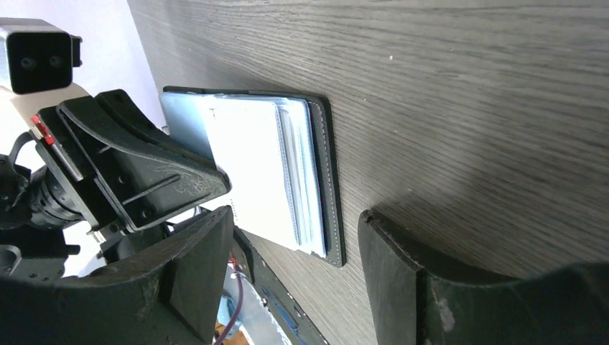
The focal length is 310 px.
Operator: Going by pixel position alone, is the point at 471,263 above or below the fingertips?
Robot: Below
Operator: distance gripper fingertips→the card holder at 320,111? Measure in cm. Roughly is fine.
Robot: About 5 cm
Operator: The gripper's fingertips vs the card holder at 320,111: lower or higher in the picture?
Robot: Lower
